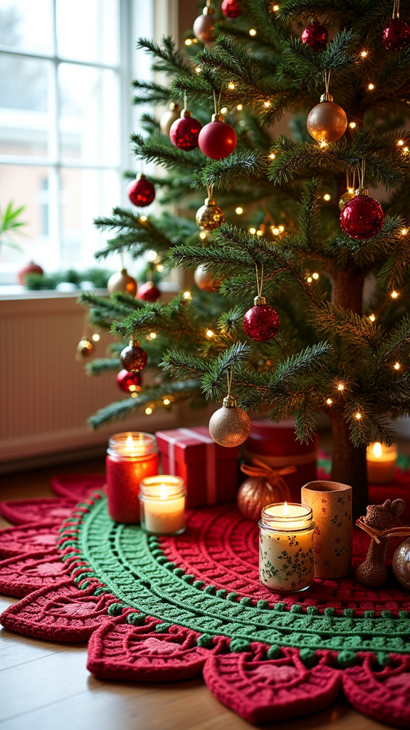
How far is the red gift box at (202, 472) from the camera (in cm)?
198.5
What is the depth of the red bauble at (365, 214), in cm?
134.5
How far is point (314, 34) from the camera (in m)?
1.556
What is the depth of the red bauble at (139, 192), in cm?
175.7
